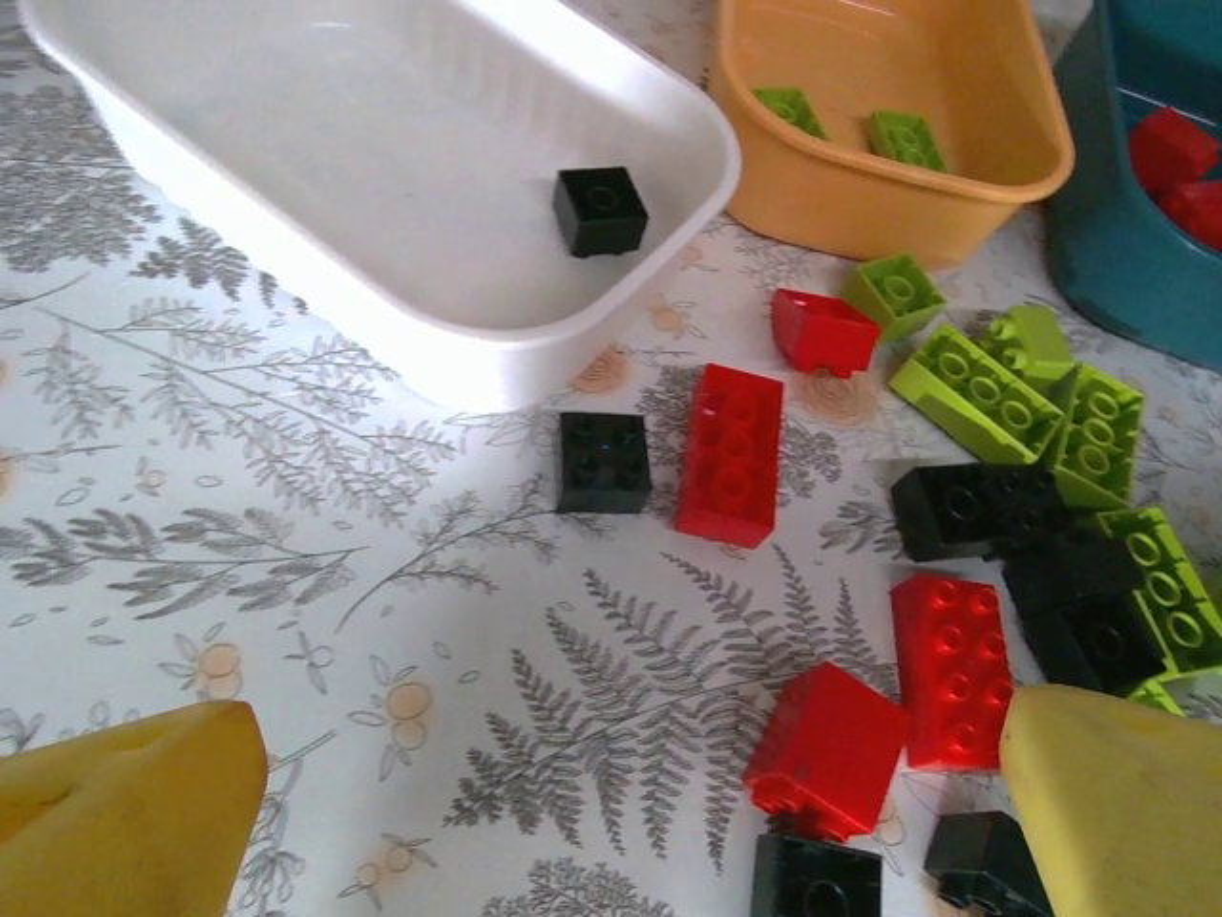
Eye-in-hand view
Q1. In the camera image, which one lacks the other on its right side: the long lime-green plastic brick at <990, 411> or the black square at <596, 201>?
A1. the long lime-green plastic brick

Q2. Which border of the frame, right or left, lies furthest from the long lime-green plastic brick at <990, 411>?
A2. left

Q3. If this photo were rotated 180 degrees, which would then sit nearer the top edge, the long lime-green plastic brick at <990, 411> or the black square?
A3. the long lime-green plastic brick

